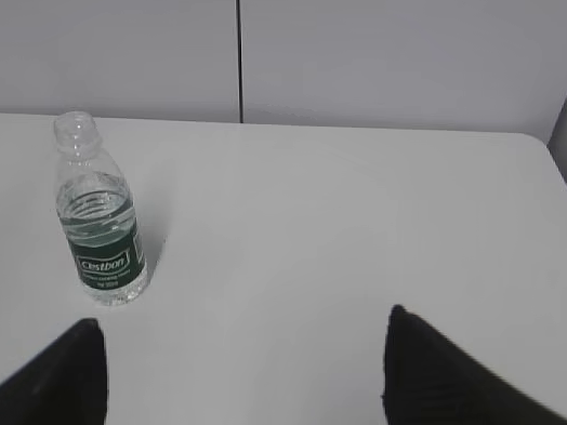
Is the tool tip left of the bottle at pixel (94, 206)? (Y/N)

N

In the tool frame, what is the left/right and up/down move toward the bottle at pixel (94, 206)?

You'd move 11.2 cm left and 8.0 cm down.

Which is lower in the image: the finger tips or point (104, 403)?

Point (104, 403) is lower in the image.

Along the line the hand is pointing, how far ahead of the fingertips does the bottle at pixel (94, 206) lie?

Estimated 28.9 cm.

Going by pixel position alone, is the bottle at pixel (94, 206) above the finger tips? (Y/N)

Y.

